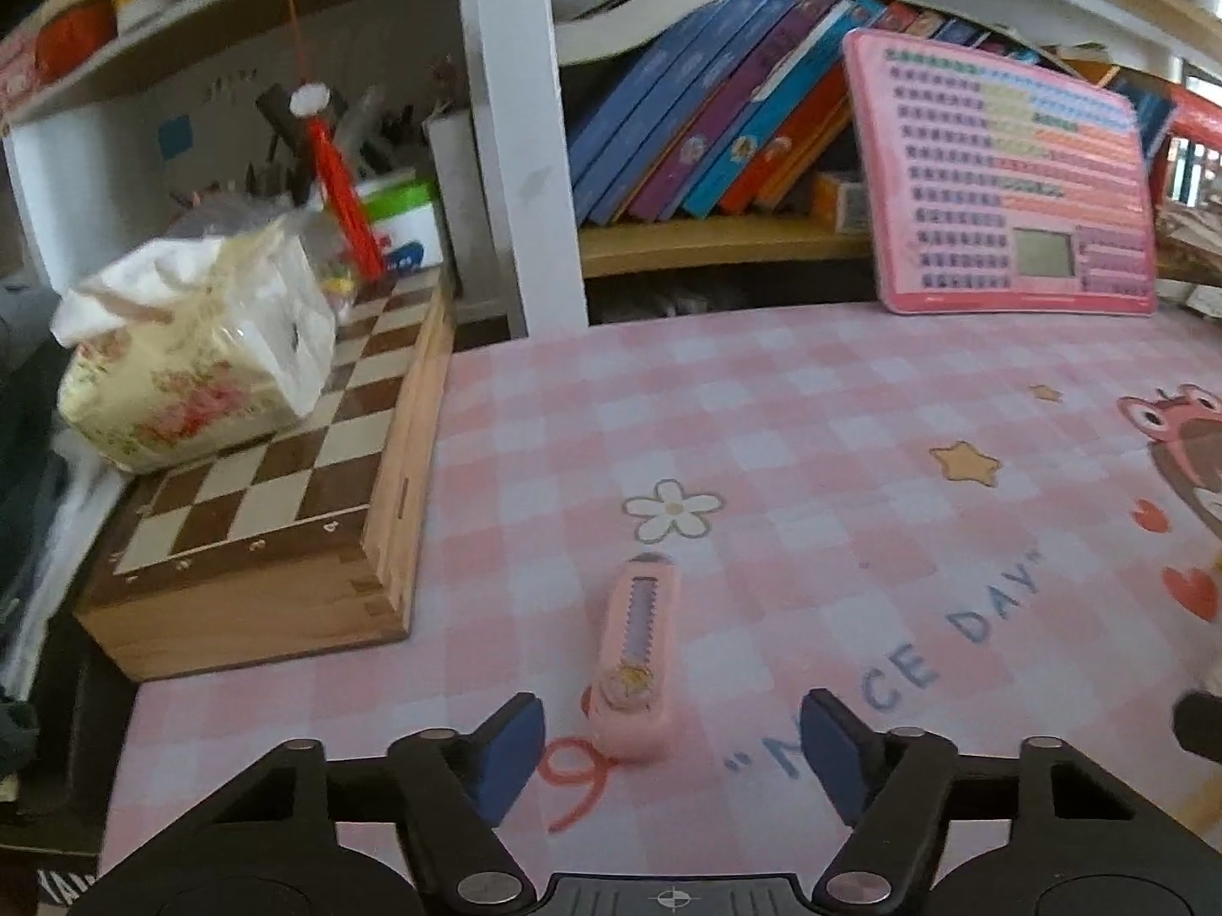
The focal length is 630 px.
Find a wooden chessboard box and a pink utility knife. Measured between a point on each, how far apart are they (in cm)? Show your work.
Wooden chessboard box: at (269, 550), depth ≈ 18.0 cm
Pink utility knife: at (630, 694), depth ≈ 17.8 cm
Offset across the image ≈ 13.0 cm
Depth offset = 18.0 - 17.8 = 0.2 cm
Total distance = √(offset across the image² + depth offset²) = √(13.0² + 0.2²) = 13.0 cm
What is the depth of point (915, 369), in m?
0.34
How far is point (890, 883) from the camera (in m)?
0.06
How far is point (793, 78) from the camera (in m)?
0.36
